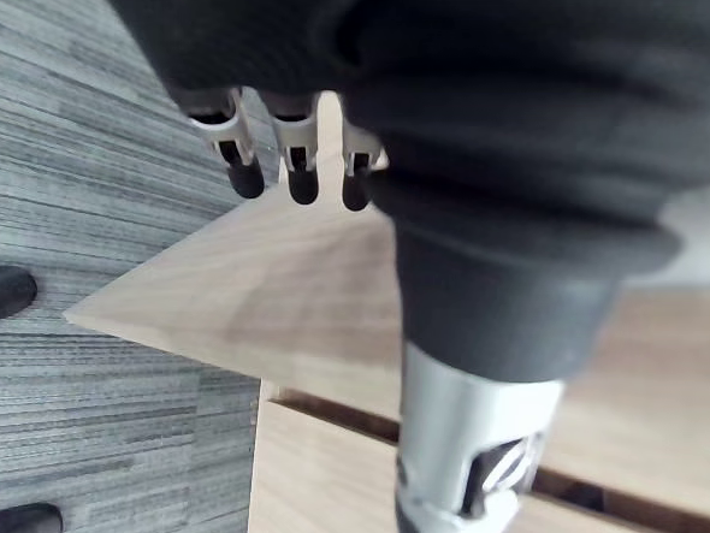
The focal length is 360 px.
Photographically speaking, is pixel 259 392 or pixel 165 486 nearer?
pixel 165 486

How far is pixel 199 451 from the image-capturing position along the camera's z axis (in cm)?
62.3

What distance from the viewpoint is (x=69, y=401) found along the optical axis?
51.1 cm

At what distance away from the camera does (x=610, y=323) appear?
0.203 feet

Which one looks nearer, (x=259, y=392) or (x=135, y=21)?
(x=135, y=21)

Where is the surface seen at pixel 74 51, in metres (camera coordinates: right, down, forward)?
(-0.417, -0.320, 0.543)

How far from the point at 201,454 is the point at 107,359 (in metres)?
0.228

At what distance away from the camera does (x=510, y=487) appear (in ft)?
0.207

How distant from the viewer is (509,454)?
0.060 metres

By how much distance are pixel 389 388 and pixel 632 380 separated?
0.055m

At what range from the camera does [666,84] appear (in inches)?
1.43

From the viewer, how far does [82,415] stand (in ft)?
1.705

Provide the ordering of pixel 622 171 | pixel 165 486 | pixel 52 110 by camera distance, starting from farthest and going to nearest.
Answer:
pixel 165 486 > pixel 52 110 > pixel 622 171

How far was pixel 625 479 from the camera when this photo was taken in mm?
67

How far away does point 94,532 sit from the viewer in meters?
0.518

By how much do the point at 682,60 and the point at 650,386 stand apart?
0.059 m

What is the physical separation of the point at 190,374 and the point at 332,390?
599 mm

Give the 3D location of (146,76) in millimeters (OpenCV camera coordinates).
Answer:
(-345, -315, 608)

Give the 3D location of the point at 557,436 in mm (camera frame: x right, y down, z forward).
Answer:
(38, 32, 68)

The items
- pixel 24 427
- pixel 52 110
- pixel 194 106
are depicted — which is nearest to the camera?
pixel 194 106

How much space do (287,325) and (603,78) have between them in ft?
0.394

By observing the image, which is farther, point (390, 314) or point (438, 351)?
point (390, 314)
